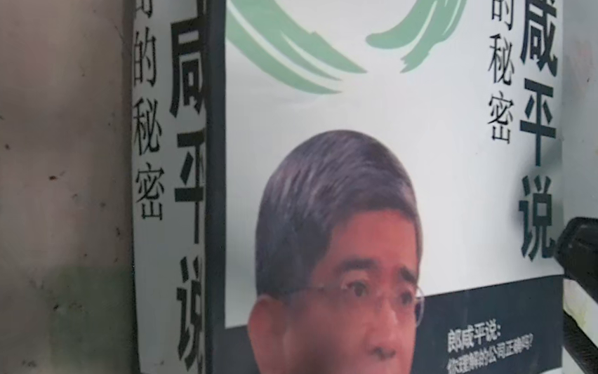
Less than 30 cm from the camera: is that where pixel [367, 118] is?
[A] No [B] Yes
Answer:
[B]
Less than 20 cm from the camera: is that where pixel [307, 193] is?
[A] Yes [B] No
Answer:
[A]
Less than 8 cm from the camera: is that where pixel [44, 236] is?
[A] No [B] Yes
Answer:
[A]
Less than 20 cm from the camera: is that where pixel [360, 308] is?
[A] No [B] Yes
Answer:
[B]
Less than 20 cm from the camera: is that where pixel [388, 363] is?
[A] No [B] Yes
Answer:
[B]
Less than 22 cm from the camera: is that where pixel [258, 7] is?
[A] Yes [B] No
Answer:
[A]
